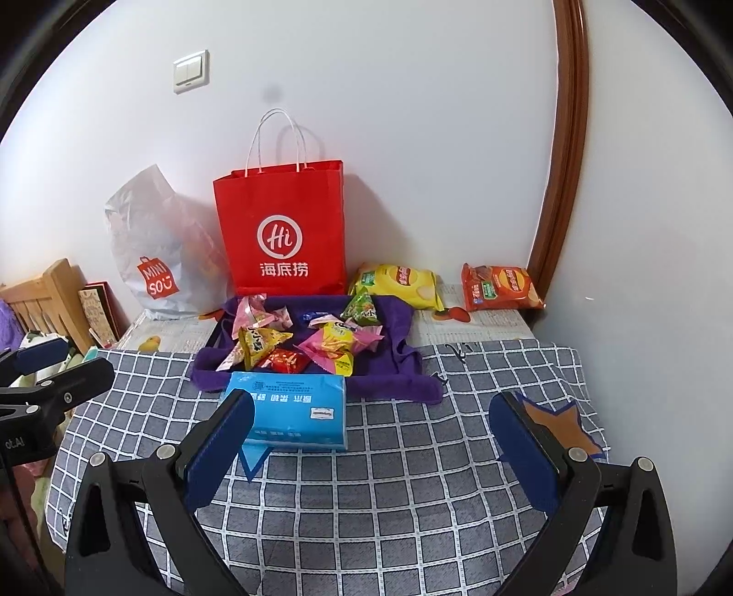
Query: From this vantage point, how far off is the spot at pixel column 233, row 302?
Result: Roughly 507mm
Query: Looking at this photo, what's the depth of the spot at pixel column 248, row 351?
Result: Roughly 407mm
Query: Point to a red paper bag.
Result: column 282, row 229
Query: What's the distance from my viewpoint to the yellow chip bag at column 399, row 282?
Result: Roughly 565mm
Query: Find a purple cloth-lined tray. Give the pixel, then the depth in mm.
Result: column 399, row 362, 416mm
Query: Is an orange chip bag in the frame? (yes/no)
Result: Yes
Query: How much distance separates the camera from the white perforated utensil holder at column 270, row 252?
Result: Not visible
